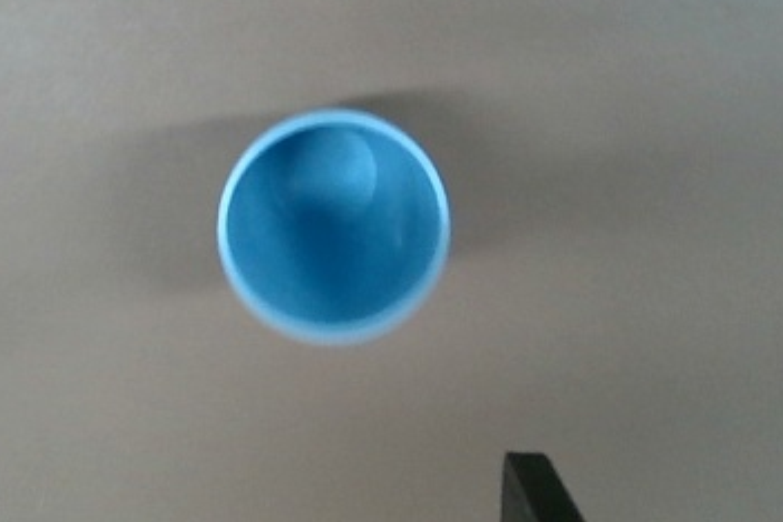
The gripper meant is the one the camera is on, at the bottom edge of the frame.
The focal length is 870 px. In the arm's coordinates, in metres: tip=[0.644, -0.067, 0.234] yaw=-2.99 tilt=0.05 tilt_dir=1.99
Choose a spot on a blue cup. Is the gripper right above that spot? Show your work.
Blue cup: pixel (331, 228)
Going straight down, the gripper lands at: (265, 311)
Gap right in the image ≈ 0.026 m
Gap up in the image ≈ 0.007 m
Image right, in the arm's axes = (cos(yaw), sin(yaw)) = (cos(-2.99), sin(-2.99)) = (-0.989, -0.151)
Image up, in the arm's axes = (-sin(yaw), cos(yaw)) = (0.151, -0.989)
Move = gap right × image right + gap up × image up = 0.026 × (-0.989, -0.151) + 0.007 × (0.151, -0.989) = (-0.025, -0.011) m
Target = tip + move = (0.644, -0.067) + (-0.025, -0.011) = (0.619, -0.078) m
Length of the move = √((-0.025)² + (-0.011)²) = 0.027 m
Lined up (within 0.02 m)? 0.027 ≥ 0.02, so no
